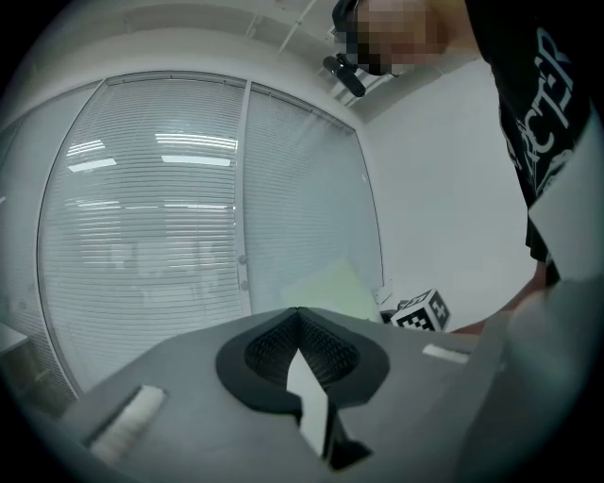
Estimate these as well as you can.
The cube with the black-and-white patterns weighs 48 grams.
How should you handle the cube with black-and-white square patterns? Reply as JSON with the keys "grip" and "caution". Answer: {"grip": "hold it gently by two opposite sides", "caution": "avoid scratching or smudging the printed patterns"}
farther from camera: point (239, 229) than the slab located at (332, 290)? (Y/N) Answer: N
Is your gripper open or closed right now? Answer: It looks closed or nearly so, with the black jaws meeting at the tips.
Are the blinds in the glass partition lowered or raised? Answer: Lowered
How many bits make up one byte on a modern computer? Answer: Eight bits
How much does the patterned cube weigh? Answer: The patterned cube weighs 48 grams.
